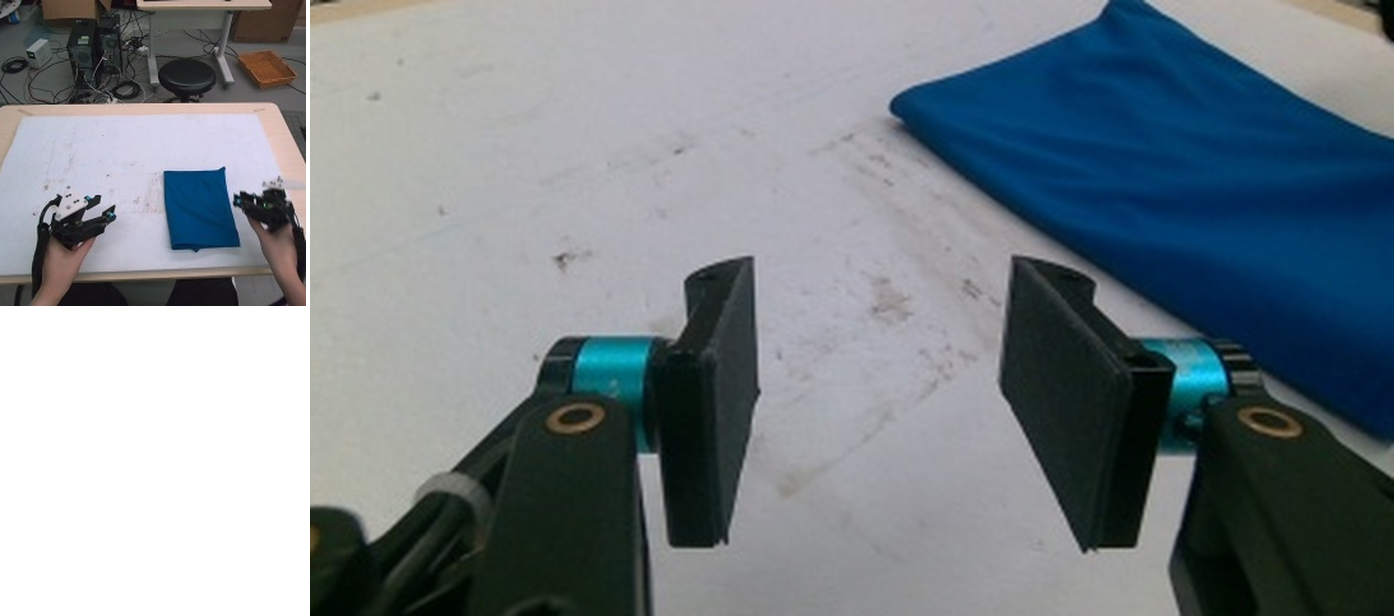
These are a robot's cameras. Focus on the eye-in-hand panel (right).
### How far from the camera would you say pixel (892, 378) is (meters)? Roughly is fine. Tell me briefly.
From the lens, pixel (892, 378) is about 0.20 m away.

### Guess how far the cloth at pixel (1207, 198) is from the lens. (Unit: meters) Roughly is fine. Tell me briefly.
The camera is separated from the cloth at pixel (1207, 198) by 0.28 m.

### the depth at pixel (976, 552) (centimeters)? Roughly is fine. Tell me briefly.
From the viewpoint of this photo, pixel (976, 552) is 17 cm away.

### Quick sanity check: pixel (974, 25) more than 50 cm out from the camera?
No

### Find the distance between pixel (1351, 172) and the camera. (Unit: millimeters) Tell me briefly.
Relative to the camera, pixel (1351, 172) sits at a depth of 295 mm.

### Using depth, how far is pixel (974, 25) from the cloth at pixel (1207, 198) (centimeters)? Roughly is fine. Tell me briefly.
Straight-line distance, pixel (974, 25) to the cloth at pixel (1207, 198): 19 cm.

